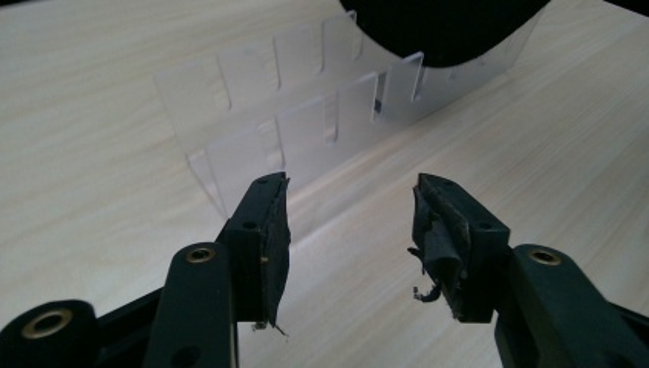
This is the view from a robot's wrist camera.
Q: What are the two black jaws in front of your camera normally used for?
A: gripping and picking things up
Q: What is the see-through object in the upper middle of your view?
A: a clear plastic slotted rack
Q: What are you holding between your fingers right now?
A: nothing
Q: Which of these two is further from the camera: the stand near <302, 124>, the surface at <138, 183>? Answer in a sentence.
A: The surface at <138, 183> lies farther out.
Q: I want to know how far the surface at <196, 172> is from the camera. (in cm) Answer in a sentence.
A: Its depth is about 22.9cm.
Q: Work out how far the surface at <95, 249> is from the camera's viewpoint. (in cm) Answer in a sentence.
A: I'd estimate 19.2cm.
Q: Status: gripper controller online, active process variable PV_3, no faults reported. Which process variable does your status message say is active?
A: PV_3
